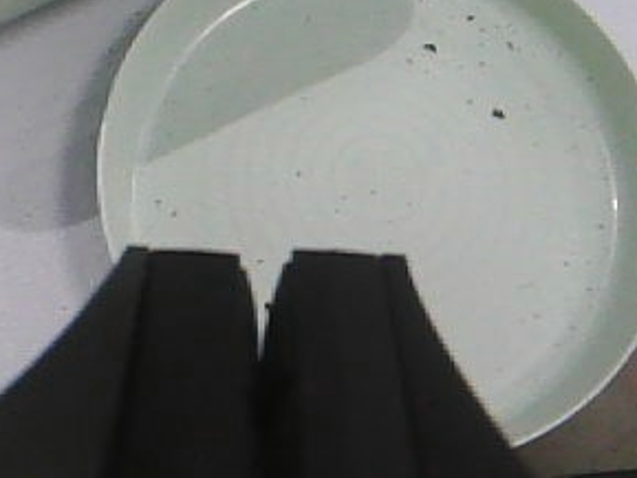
In the real scene, the point at (369,250) and the point at (364,159) are separated by 31 mm, point to point.
Relative to the camera, the point at (369,250) sits at a depth of 361 mm.
Depth comparison of the point at (342,296) and the point at (12,368): the farther is the point at (12,368).
The image puts the point at (633,305) at a depth of 352 mm.
From where the picture was taken, the point at (175,133) is about 362 mm away.
